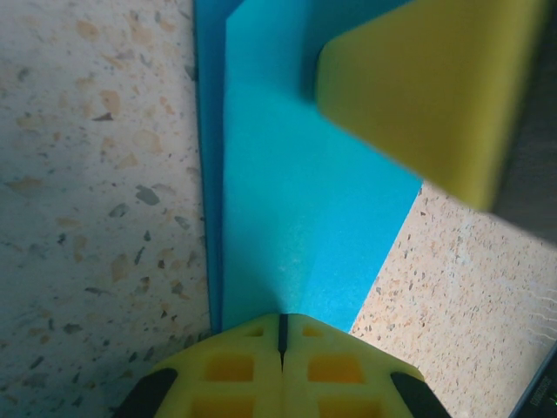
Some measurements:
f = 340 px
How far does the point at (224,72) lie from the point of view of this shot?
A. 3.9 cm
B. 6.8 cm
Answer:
B.
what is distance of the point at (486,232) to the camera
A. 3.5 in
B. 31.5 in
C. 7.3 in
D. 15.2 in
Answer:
C.
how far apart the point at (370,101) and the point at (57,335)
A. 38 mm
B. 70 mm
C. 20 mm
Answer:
B.
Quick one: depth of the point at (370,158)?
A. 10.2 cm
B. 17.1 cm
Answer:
A.
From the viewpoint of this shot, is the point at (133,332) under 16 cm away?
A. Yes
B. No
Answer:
A.
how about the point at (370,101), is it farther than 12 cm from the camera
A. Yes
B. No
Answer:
B.
